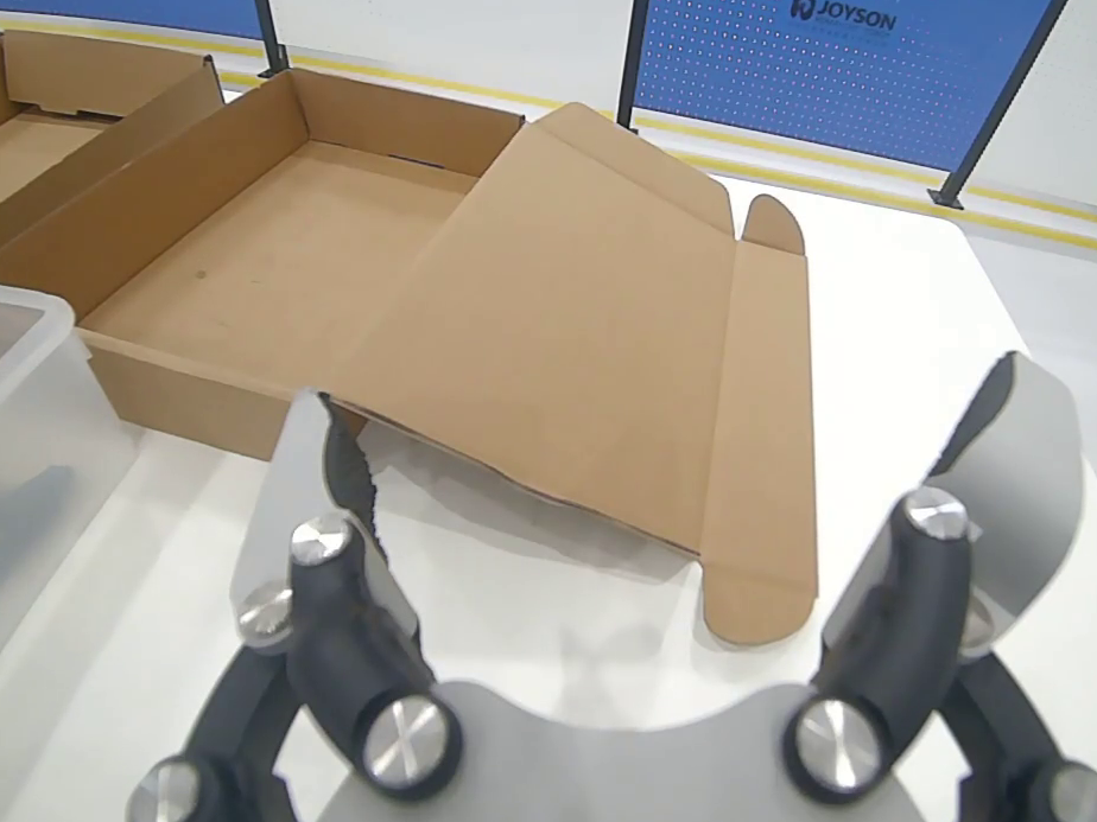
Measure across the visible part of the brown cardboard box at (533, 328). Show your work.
Physical size ≈ 48.3 cm
Edges: (115, 174), (811, 431)
Size in the image = √((811 - 115)² + (431 - 174)²) = 742 px
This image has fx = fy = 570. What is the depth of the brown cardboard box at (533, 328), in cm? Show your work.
Distance from the camera = focal length × physical size / size in the image = 570 × 48.3 / 742 = 37.1 cm
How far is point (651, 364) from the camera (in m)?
0.35
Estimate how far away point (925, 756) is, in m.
0.25
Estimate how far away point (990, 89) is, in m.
2.18
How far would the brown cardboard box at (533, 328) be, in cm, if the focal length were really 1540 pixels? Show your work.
Distance from the camera = focal length × physical size / size in the image = 1540 × 48.3 / 742 = 100.2 cm
